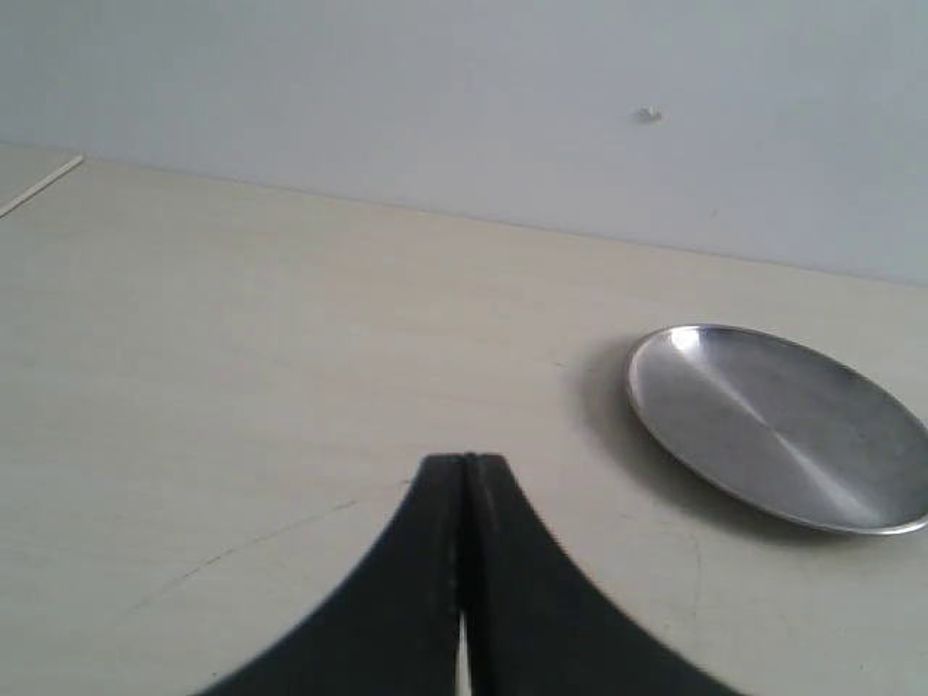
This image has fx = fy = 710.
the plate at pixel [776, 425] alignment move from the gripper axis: 20.9 cm right / 16.5 cm down
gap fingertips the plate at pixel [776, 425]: 41.8 cm
